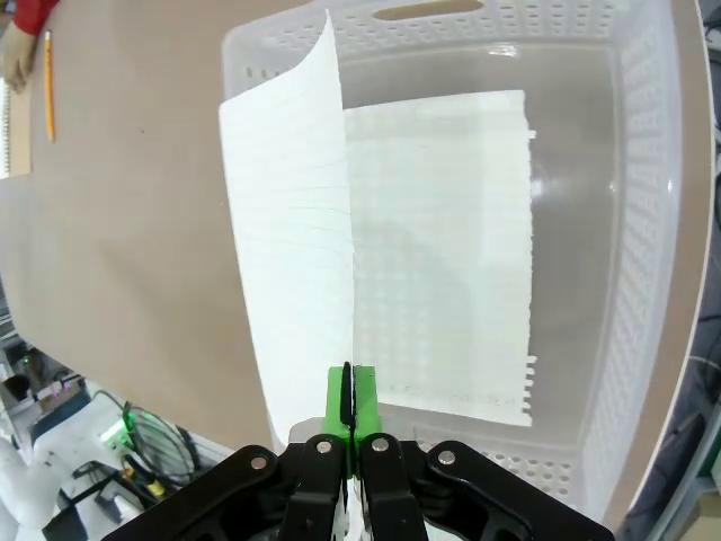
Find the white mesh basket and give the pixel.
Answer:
(648,224)

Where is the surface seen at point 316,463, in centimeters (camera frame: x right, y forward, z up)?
(-1.1, 9.1, -4.4)

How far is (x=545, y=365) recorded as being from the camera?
0.237m

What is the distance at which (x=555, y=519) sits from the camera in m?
0.067

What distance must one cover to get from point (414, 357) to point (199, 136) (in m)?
0.243

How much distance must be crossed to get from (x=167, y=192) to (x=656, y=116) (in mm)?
368

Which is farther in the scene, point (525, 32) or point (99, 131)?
point (99, 131)

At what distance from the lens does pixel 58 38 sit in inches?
14.80

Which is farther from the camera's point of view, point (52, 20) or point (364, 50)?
point (52, 20)

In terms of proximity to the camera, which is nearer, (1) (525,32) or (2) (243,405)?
(1) (525,32)

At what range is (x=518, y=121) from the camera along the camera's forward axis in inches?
7.97

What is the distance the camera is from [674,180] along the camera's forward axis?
0.121 metres

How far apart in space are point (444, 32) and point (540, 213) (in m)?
0.112

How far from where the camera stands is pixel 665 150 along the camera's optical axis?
0.401ft

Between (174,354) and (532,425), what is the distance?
357 millimetres

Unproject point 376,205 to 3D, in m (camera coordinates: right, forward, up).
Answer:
(0.010, 0.255, 0.047)

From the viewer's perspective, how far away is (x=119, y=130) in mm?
352

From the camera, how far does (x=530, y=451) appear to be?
0.254 meters
